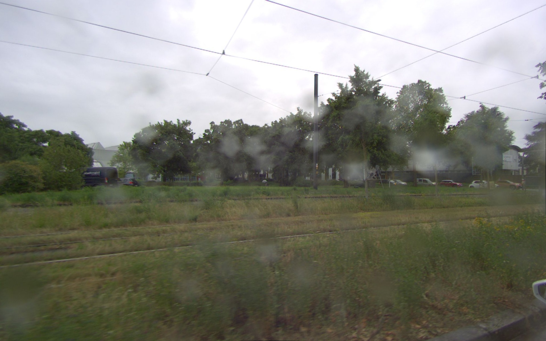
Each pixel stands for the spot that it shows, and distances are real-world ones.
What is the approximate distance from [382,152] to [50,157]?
1333 inches

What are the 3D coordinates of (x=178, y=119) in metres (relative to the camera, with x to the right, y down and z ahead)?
(-14.24, -7.49, 41.33)

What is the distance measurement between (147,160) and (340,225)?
35.3 meters

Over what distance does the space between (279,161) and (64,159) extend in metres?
23.7

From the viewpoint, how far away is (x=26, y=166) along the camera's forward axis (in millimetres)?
18090

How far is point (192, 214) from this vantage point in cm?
992

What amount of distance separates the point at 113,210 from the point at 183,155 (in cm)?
3065

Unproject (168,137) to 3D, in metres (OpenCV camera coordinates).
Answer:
(-15.78, -4.90, 41.35)

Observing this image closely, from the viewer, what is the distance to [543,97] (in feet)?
27.8

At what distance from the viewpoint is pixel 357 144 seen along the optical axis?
54.1 feet

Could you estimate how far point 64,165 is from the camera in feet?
68.1

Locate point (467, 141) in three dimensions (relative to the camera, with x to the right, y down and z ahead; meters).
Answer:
(14.03, -2.19, 20.41)

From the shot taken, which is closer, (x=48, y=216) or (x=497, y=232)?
(x=497, y=232)

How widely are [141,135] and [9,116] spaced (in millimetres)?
24424

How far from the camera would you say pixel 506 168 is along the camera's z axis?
7376cm

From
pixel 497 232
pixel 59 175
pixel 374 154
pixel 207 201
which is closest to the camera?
pixel 497 232

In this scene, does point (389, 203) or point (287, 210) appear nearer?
point (287, 210)

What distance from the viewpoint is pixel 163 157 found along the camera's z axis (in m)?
40.2

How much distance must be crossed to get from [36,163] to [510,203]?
1259 inches

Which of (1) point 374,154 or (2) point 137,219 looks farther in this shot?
(1) point 374,154

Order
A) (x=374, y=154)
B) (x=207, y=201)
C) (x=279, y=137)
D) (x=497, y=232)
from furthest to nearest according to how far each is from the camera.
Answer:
(x=279, y=137) → (x=374, y=154) → (x=207, y=201) → (x=497, y=232)

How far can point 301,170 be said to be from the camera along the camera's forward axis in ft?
213

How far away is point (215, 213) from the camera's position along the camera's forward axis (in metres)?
10.6
